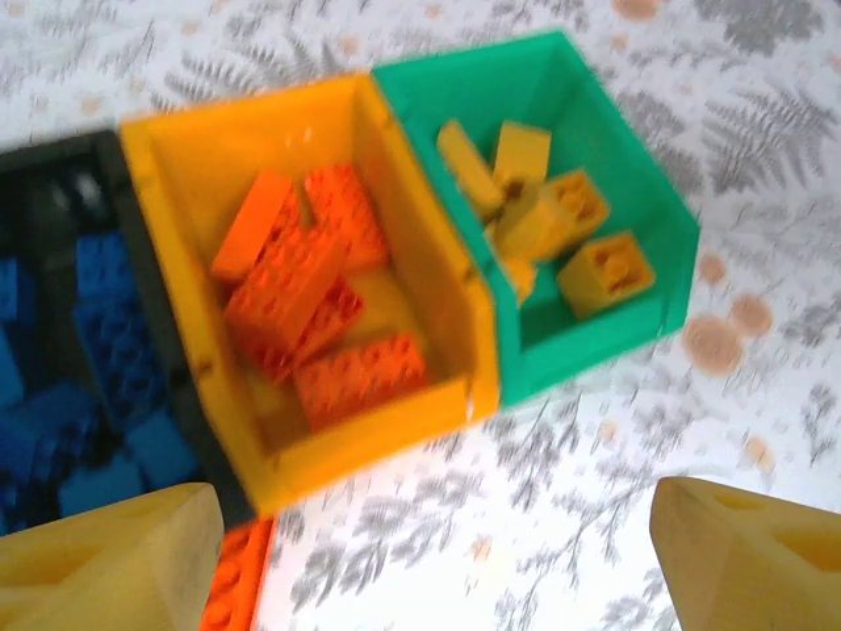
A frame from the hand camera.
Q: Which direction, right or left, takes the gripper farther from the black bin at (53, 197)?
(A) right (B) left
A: (A)
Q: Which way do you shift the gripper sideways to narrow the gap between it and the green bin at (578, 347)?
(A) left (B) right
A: (B)
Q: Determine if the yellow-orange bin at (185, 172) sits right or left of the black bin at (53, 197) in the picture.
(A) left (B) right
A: (B)
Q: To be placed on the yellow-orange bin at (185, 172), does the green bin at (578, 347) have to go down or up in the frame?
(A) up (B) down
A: (A)
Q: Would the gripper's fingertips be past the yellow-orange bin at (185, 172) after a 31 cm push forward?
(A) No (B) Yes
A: (B)
